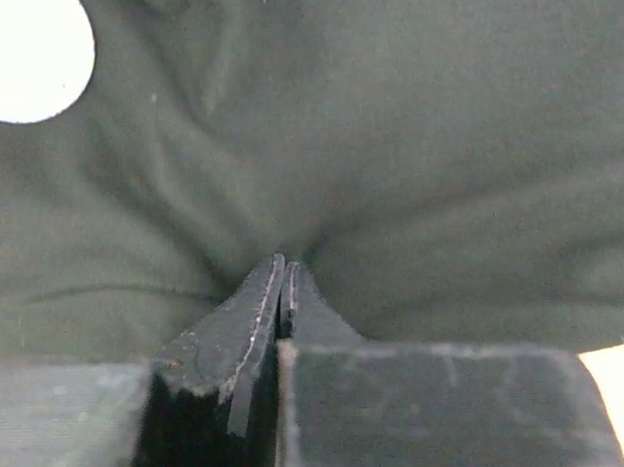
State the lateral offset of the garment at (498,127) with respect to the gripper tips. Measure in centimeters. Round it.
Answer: right by 6 cm
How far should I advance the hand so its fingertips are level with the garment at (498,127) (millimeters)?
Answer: 30 mm
